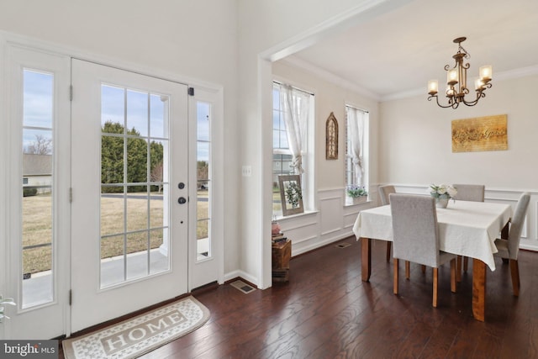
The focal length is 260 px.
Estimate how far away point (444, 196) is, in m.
3.125
